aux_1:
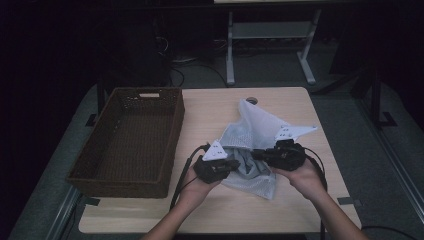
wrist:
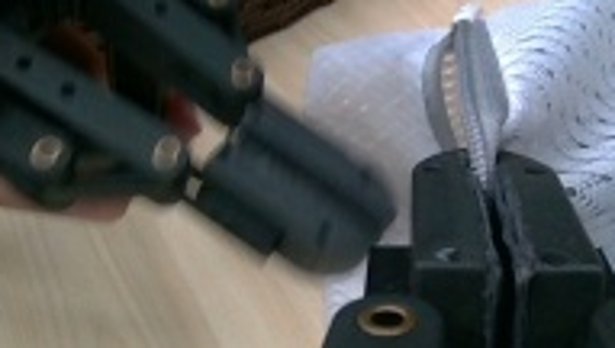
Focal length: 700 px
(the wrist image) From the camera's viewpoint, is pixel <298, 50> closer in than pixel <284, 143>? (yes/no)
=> no
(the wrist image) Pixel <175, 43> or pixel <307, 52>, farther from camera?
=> pixel <307, 52>
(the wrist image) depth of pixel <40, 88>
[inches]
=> 6.1 inches
